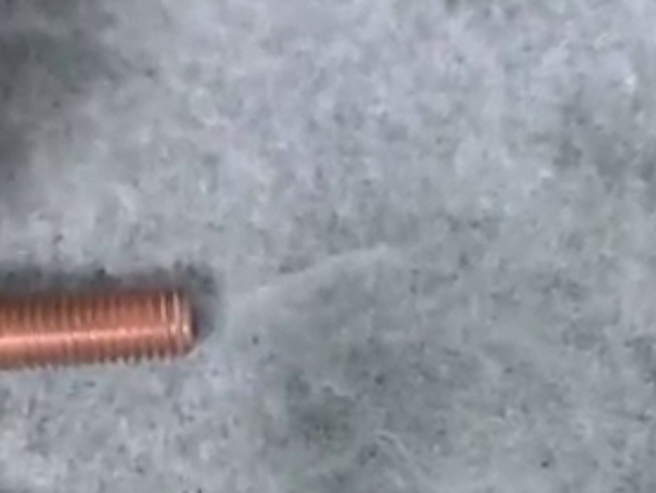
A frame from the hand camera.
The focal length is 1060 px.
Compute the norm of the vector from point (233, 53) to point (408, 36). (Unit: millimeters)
I get 23mm.

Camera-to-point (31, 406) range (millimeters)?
About 145mm from the camera.

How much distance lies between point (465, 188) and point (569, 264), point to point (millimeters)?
Looks like 17mm.

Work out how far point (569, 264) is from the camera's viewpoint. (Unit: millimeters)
The camera is 141mm from point (569, 264).

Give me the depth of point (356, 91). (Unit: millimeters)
Point (356, 91) sits about 142mm away.

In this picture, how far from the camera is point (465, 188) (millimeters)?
Depth: 141mm.

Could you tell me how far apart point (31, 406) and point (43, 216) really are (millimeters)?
The distance is about 26mm.

